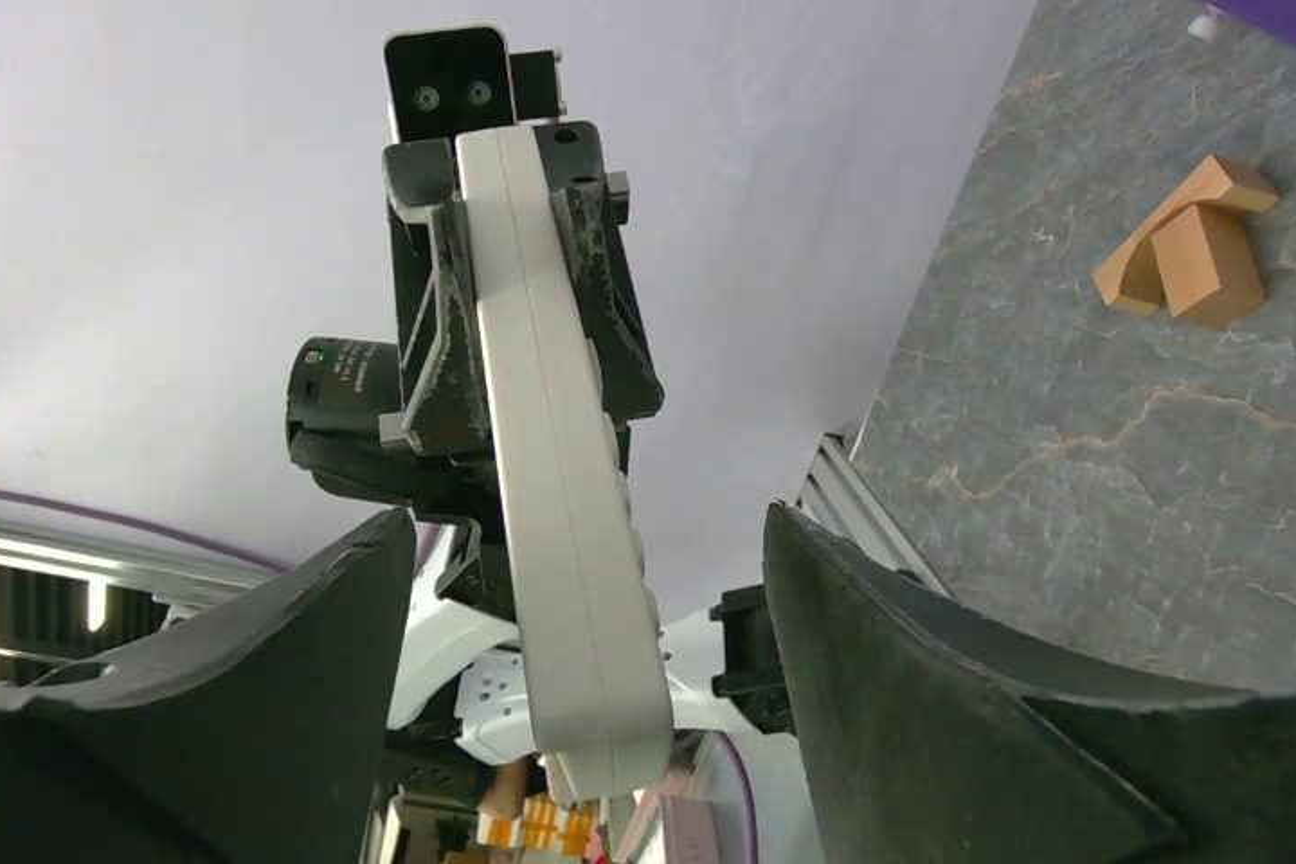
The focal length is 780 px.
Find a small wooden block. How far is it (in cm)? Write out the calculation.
Position in the image: (1210, 274)
Edge pixels: (1188, 207), (1224, 326)
Span in pixels = √((1224 − 1188)² + (326 − 207)²) = 124 px
Physical span ≈ 5.7 cm
Distance = focal length × physical span ÷ span in pixels = 780 × 5.7 ÷ 124 = 35.9 cm
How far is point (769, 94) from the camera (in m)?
0.626
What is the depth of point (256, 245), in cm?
66.2
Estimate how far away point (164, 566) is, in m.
0.764
